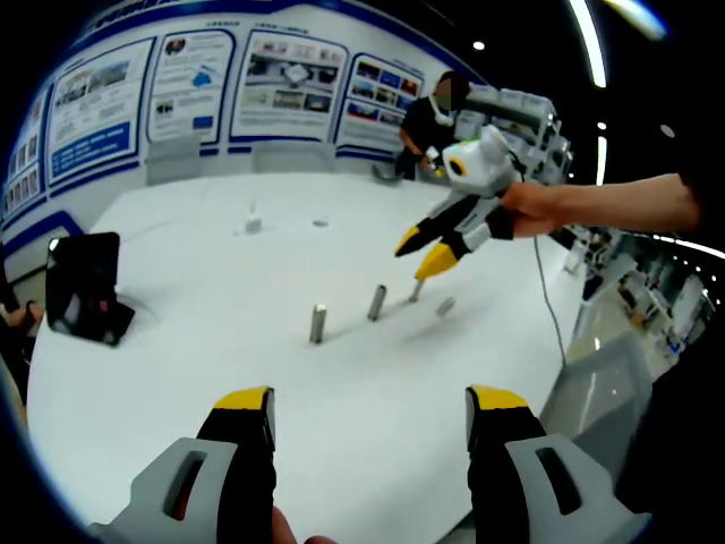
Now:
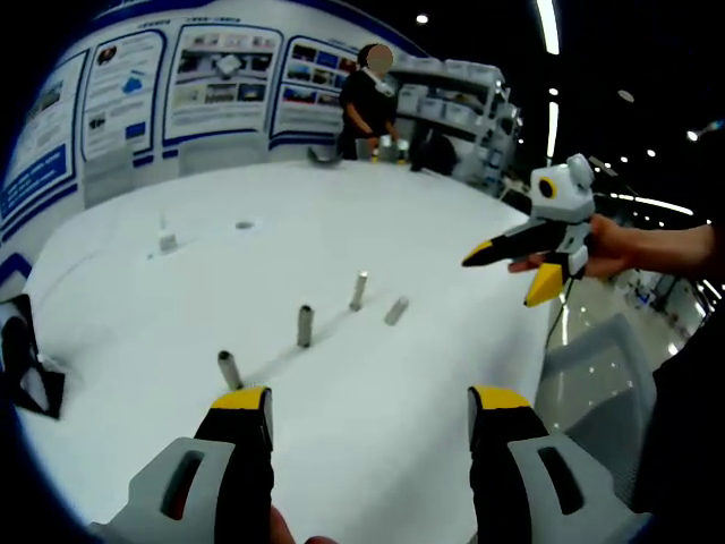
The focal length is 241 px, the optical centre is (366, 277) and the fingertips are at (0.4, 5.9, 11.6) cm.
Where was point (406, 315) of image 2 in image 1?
[453, 311]
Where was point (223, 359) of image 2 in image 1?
[317, 313]
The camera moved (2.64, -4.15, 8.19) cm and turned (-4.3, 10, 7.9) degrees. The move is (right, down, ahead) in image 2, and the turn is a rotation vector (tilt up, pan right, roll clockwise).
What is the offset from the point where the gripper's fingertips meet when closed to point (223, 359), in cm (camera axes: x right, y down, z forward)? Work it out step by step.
In image 1: (317, 313)
Lens distortion: too large to triangulate
Estimated depth ≈ 16.3 cm
Right of the camera ≈ -11.6 cm
Down from the camera ≈ 6.7 cm
Offset = (right, down, depth) - fingertips = (-11.6, 6.7, 16.3) - (0.4, 5.9, 11.6) = (-12.0, 0.8, 4.7) cm
Between the fingers? no
